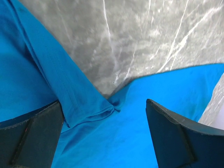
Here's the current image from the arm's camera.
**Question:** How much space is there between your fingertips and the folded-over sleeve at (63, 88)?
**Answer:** 4.7 centimeters

